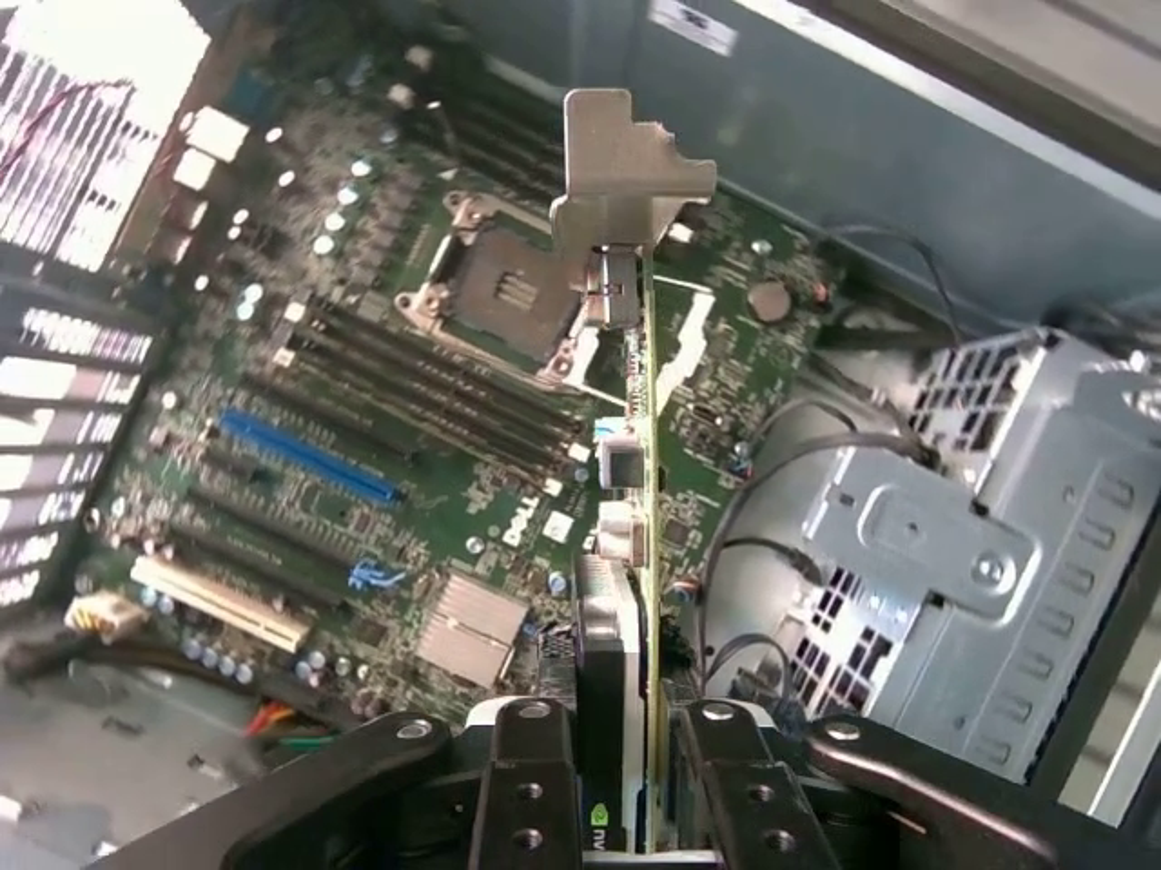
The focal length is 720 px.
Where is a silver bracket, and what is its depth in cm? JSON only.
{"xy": [893, 521], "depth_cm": 27.6}
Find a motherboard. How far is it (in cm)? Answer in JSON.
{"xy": [345, 512], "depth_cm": 35.0}
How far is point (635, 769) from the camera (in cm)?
12.5
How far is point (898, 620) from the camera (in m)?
0.286
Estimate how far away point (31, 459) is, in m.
0.296
